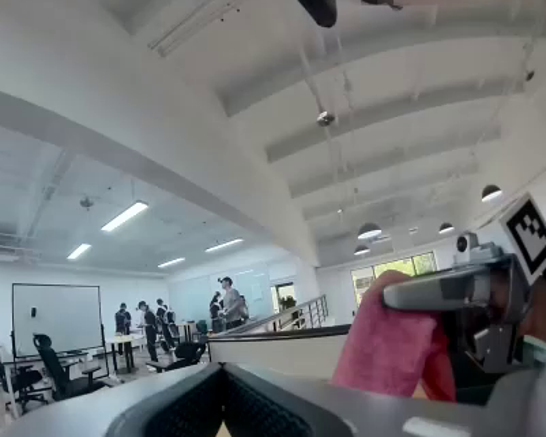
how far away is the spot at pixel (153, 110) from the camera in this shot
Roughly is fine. 53 in.
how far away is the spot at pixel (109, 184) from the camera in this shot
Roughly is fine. 127 in.
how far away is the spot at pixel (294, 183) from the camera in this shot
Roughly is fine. 219 in.
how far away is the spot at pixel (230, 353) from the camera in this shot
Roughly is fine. 45 in.
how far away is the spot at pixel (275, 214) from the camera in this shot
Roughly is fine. 145 in.
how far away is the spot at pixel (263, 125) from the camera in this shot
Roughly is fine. 140 in.
